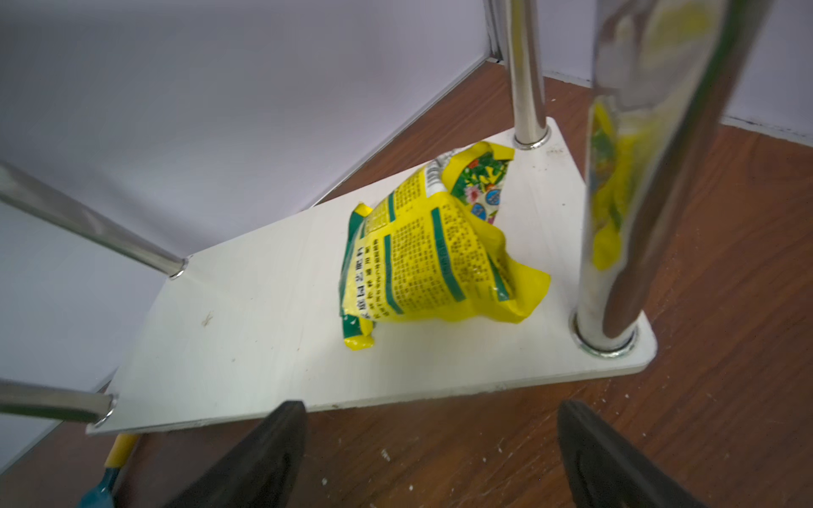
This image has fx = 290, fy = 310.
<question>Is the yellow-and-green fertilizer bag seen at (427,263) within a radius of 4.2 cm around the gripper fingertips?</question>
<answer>No</answer>
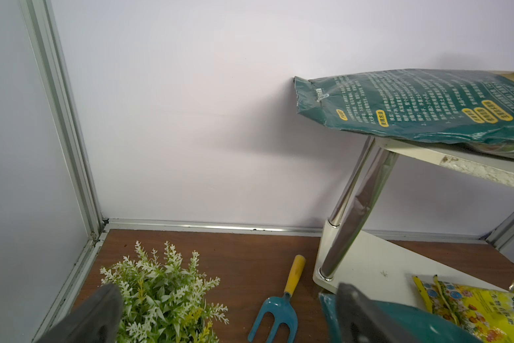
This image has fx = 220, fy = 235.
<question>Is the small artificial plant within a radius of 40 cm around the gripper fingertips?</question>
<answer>Yes</answer>
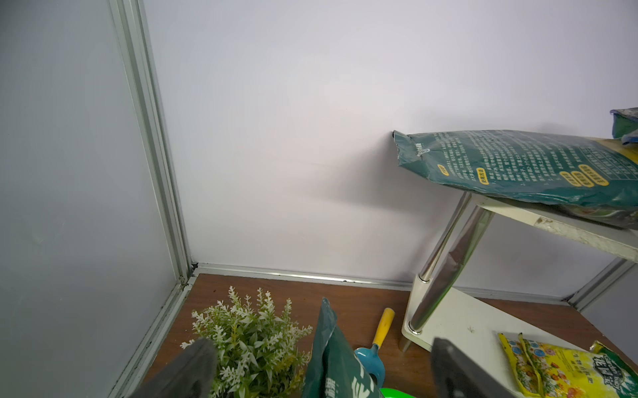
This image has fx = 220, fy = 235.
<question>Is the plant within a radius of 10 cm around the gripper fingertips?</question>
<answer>No</answer>
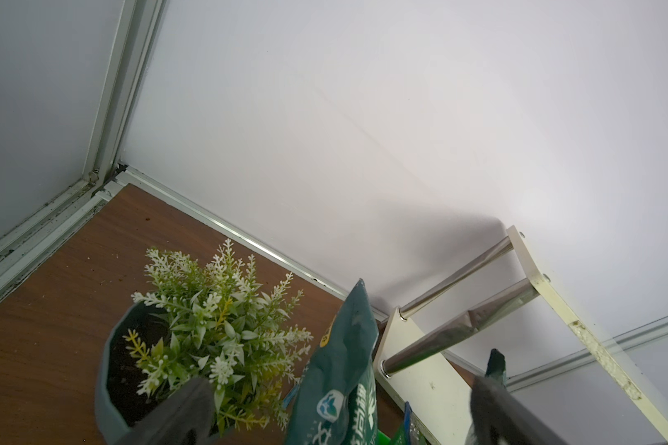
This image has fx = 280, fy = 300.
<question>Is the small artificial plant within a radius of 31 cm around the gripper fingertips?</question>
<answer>Yes</answer>
